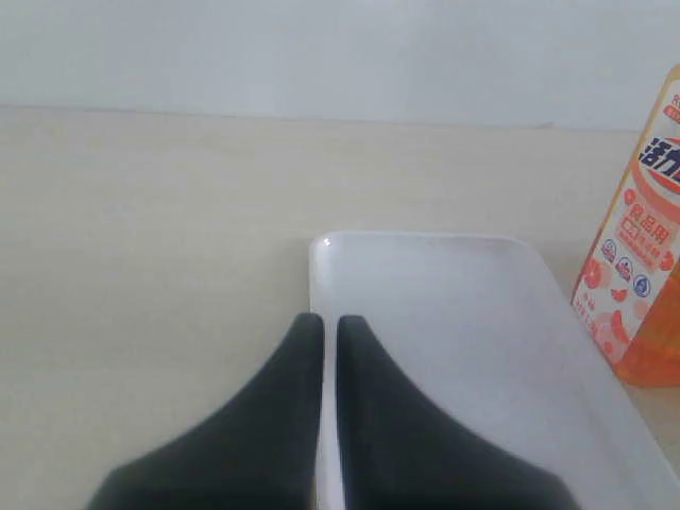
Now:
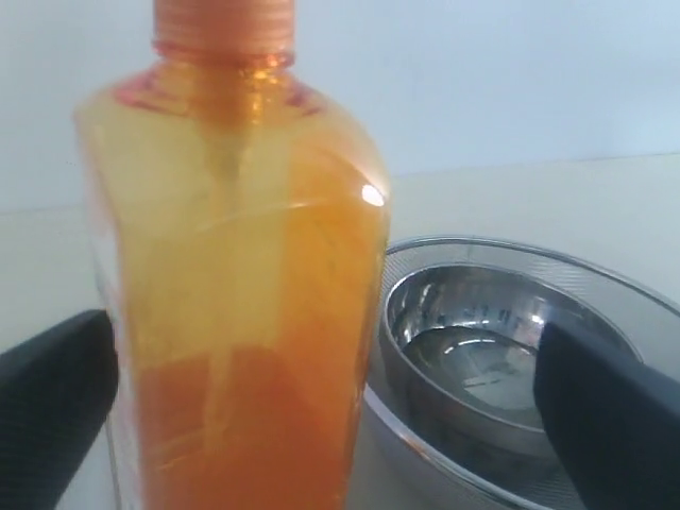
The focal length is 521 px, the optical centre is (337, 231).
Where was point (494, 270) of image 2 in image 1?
out of view
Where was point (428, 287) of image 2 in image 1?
out of view
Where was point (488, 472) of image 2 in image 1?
out of view
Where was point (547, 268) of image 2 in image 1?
out of view
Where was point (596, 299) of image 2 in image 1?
out of view
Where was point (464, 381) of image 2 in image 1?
out of view
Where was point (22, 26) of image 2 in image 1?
out of view
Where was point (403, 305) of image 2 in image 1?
out of view
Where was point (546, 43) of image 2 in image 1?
out of view
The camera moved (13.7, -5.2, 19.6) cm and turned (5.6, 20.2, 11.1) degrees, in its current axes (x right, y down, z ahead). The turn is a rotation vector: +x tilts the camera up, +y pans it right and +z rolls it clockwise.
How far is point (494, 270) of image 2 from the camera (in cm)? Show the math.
In image 1: out of view, so can't triangulate
Depth ≈ 32.1 cm
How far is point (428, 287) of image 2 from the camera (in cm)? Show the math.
In image 1: out of view, so can't triangulate
Depth ≈ 32.1 cm
